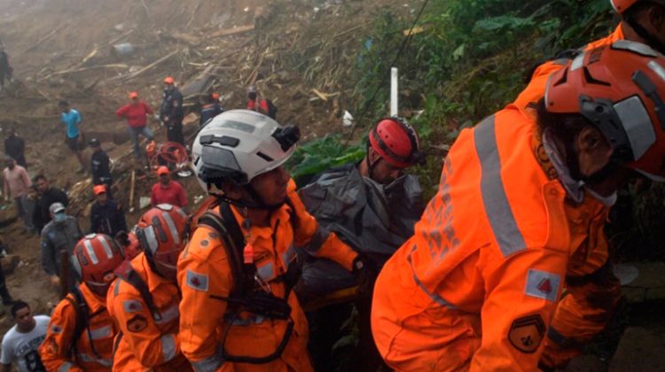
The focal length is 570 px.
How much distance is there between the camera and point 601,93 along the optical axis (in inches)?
71.6

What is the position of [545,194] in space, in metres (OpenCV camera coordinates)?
(0.67, 0.03, 1.79)

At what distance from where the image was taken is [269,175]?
3074 millimetres

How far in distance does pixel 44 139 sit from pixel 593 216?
61.0 feet

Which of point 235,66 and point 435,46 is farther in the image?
point 235,66

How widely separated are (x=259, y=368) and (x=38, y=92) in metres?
20.1

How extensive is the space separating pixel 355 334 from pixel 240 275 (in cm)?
155

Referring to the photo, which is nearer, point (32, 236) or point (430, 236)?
point (430, 236)

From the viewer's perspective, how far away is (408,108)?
387 inches

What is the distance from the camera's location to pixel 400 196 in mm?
4039

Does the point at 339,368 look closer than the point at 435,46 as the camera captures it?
Yes

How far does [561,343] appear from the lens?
8.67 ft

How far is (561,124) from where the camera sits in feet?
6.27

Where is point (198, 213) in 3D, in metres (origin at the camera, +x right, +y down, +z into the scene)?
(-0.78, 0.16, 3.29)

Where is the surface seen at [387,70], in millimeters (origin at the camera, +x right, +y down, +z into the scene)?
(1141, -2422, 11898)

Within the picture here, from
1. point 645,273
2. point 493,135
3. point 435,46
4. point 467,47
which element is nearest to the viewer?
point 493,135

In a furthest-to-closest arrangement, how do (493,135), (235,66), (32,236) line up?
(235,66) → (32,236) → (493,135)

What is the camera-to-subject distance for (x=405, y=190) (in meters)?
4.02

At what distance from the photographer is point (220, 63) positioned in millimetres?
19156

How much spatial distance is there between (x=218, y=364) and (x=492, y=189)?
1899 mm

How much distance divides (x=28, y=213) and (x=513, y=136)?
40.9 feet

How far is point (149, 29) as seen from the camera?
83.0 feet

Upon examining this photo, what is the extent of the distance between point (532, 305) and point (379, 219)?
216 cm
